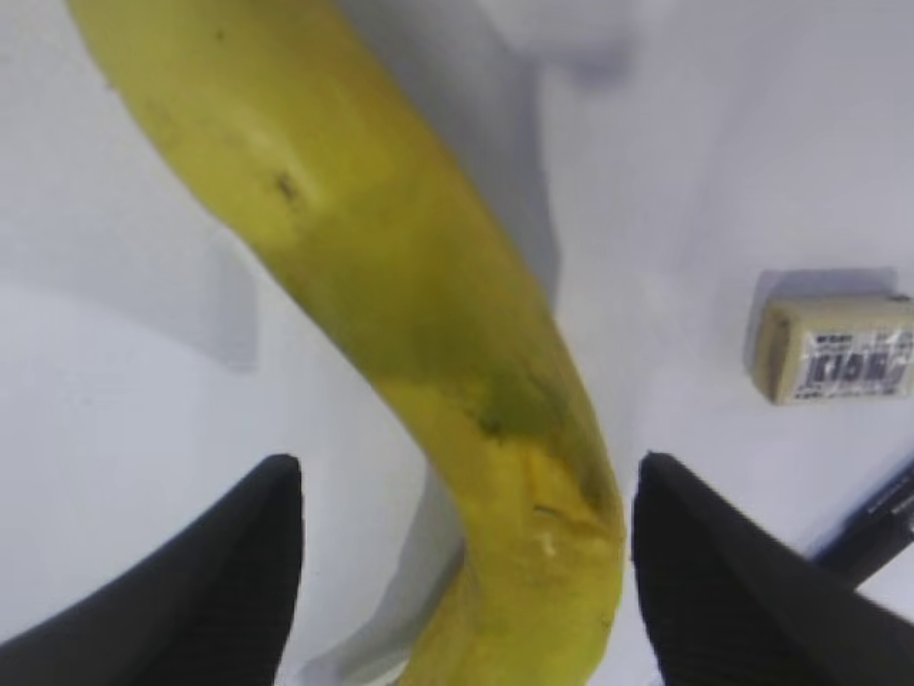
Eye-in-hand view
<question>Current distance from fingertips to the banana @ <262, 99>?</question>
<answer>72 millimetres</answer>
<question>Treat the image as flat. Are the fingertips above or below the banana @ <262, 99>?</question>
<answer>below</answer>
